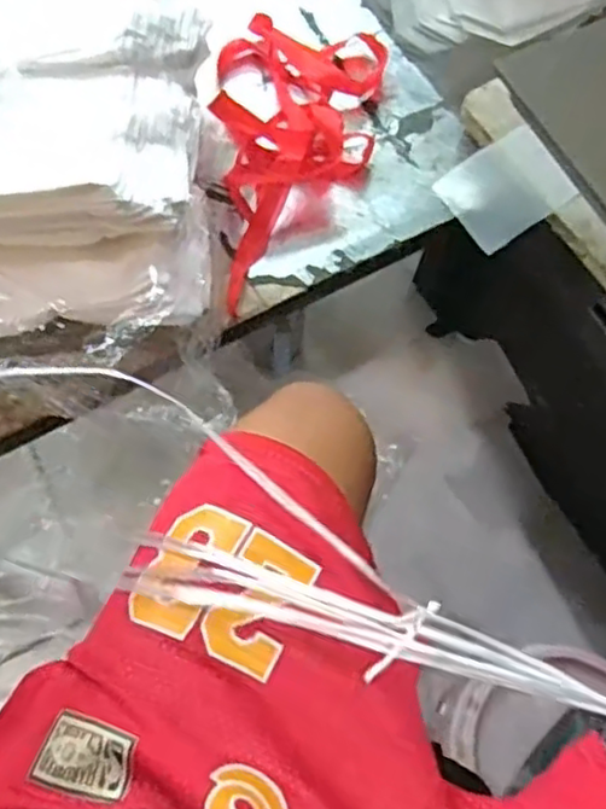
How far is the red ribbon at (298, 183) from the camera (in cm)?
80.1
